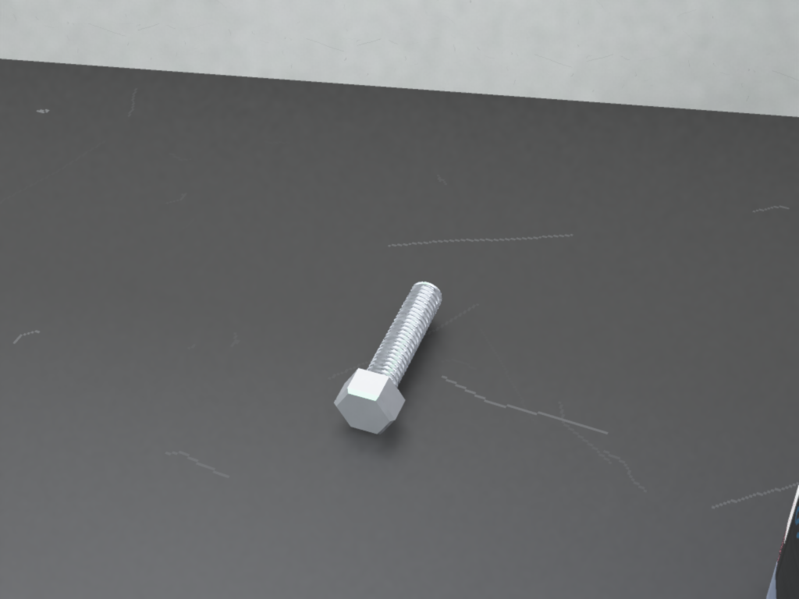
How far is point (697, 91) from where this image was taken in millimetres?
374

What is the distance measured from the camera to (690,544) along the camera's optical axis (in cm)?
27.1

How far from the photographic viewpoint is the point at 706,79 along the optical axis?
0.37 metres

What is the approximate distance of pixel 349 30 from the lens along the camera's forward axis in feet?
1.24

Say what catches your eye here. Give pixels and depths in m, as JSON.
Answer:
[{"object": "bolt", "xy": [379, 384], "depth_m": 0.288}]

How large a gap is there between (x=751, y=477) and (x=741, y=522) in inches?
0.49

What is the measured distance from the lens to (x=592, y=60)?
14.67 inches

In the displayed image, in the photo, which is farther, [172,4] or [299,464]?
[172,4]

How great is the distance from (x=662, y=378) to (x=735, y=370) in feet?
0.06

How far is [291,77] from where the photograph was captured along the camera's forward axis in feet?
1.29

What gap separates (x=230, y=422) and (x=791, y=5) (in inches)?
7.21

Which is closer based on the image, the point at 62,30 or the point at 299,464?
the point at 299,464

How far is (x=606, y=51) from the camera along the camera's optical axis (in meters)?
0.37

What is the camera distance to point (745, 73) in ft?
1.21

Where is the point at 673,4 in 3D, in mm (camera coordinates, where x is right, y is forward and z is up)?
(73, 357, 79)

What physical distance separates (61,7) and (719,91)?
0.19 meters

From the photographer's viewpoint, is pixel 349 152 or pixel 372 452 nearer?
pixel 372 452

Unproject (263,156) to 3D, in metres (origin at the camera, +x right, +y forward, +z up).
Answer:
(-0.037, 0.367, 0.039)
